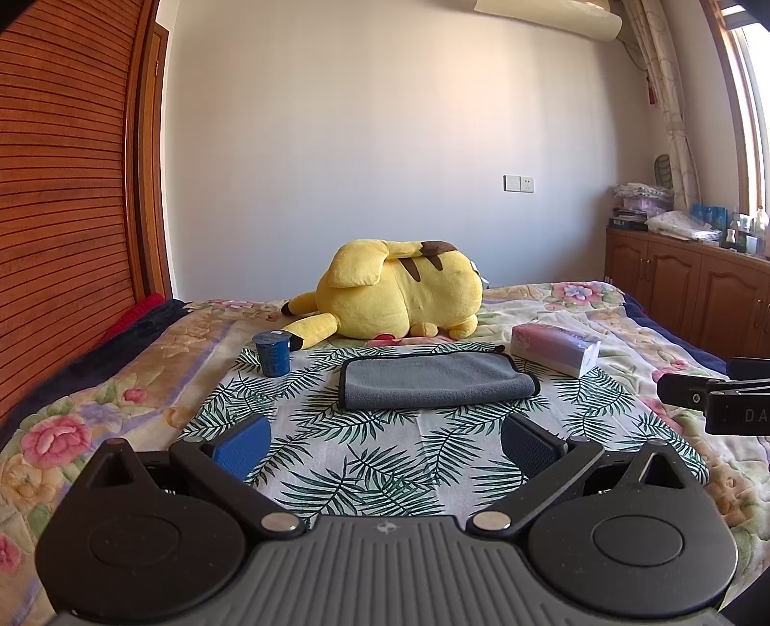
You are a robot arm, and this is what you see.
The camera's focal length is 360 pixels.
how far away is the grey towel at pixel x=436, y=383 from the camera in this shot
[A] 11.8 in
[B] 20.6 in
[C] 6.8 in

B

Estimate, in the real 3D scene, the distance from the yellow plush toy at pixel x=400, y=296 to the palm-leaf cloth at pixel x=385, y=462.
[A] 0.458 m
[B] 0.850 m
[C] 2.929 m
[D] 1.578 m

A

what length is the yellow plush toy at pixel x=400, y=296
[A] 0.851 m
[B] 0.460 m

B

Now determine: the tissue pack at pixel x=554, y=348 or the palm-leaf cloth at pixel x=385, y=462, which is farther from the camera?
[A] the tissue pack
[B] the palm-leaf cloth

A

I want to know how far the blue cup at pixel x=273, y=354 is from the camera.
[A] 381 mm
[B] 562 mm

B

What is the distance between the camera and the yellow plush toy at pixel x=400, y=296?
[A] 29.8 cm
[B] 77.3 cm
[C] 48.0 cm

B

